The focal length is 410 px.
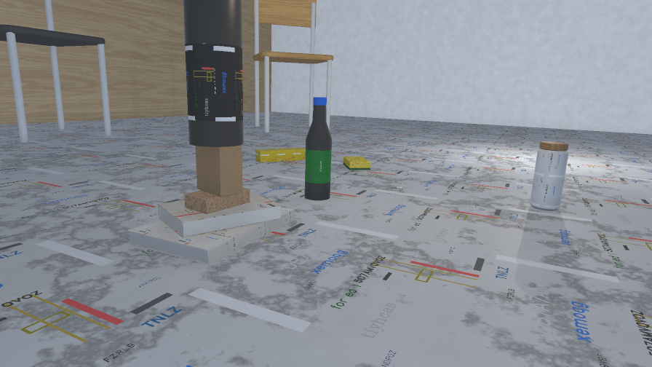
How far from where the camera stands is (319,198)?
934 mm

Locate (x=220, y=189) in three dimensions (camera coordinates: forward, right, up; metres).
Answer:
(0.661, -0.171, -0.010)

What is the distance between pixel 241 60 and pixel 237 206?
242 mm

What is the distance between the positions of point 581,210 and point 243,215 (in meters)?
0.758

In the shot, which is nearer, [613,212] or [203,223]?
[203,223]

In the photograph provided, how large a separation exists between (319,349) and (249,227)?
31.2cm

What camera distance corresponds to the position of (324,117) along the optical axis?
0.914 meters

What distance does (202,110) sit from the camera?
63.1 cm

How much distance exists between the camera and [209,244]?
593mm

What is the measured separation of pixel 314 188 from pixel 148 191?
0.398 meters

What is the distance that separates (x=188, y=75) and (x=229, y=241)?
264 mm

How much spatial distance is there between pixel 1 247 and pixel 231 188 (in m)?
0.347

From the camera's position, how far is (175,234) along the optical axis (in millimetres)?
626

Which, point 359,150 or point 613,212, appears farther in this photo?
point 359,150

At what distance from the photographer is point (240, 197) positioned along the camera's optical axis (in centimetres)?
70.7

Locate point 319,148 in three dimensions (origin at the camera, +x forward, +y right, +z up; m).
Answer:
(0.909, -0.014, 0.077)

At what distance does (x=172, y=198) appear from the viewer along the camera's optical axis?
3.000ft

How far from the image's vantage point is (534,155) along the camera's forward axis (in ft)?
5.877

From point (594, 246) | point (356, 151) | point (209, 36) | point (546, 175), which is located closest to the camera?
point (209, 36)

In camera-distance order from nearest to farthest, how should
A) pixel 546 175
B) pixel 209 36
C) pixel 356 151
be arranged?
pixel 209 36 < pixel 546 175 < pixel 356 151

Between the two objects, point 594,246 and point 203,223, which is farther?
point 594,246

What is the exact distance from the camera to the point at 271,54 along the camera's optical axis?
233.6cm

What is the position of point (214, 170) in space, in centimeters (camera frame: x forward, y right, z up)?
(66.5, -18.2, 2.1)
